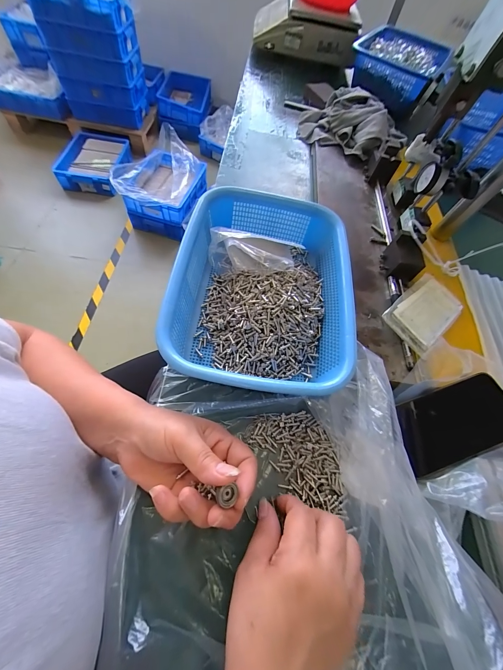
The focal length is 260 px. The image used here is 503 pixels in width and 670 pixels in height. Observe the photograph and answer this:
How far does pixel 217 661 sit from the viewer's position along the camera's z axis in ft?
0.64

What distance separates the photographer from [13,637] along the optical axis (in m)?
0.14

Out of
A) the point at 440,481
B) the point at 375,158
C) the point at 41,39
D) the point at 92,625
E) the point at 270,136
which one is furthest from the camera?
the point at 41,39

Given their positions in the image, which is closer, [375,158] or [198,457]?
[198,457]

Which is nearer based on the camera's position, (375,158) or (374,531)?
(374,531)

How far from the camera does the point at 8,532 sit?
154 mm

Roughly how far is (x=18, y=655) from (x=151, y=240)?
157.1cm

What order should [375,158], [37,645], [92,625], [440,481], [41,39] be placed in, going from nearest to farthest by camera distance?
[37,645] < [92,625] < [440,481] < [375,158] < [41,39]

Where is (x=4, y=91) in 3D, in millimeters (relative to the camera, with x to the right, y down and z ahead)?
(-1562, -1542, 1658)

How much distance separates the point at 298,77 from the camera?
807 mm

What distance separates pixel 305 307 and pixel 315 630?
0.29 metres

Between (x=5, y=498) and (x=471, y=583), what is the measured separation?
0.33m

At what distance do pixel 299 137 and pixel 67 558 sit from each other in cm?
78.2

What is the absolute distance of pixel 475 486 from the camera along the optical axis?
0.26 meters

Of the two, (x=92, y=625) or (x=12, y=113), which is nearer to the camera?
(x=92, y=625)

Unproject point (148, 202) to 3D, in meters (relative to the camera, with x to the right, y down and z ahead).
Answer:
(-0.490, -0.629, 1.241)

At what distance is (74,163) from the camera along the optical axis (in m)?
1.54

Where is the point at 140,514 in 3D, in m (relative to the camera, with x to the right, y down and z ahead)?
(-0.102, 0.164, 0.239)

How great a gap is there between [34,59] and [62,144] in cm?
55.8

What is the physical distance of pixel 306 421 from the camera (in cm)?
30.5

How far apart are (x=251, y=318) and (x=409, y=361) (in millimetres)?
211

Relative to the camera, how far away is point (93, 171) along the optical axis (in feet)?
4.85

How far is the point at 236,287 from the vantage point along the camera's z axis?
351mm
